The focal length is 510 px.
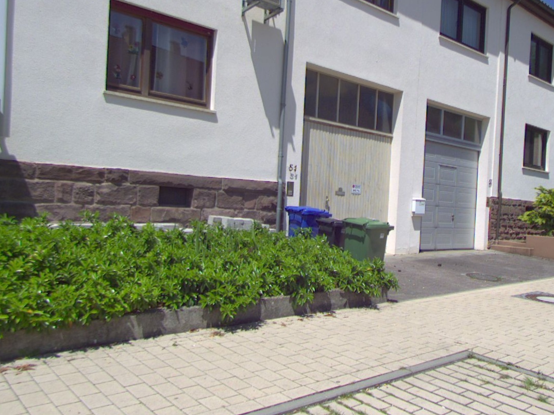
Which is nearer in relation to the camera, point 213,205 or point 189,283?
point 189,283

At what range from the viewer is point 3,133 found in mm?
6460

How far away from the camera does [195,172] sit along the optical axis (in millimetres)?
8496

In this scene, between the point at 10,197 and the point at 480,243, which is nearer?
the point at 10,197

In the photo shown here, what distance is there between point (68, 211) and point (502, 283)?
7361mm

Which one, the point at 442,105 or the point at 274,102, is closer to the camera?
the point at 274,102

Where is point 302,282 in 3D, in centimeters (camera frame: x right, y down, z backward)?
(31, 88, -620)

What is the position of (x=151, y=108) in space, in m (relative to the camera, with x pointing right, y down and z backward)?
(-1.90, -1.45, -7.98)

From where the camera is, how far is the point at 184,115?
329 inches

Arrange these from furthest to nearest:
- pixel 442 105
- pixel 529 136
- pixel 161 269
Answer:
pixel 529 136
pixel 442 105
pixel 161 269

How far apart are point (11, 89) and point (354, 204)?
22.6ft

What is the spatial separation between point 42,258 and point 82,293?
1.78ft

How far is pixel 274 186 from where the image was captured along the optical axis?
9.36m

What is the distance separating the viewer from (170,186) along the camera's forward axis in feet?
27.3

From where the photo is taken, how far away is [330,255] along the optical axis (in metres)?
7.43

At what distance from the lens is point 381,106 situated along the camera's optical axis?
1191 centimetres

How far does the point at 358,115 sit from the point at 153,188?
23.2 feet

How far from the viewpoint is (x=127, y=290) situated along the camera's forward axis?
16.2 feet

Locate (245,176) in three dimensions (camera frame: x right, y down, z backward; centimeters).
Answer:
(-54, -53, -910)

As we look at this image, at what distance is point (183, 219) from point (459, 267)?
5.78 m

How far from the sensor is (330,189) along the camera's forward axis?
10.7m

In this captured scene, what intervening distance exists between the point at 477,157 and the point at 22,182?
457 inches

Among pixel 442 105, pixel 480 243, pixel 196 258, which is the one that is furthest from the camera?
pixel 480 243
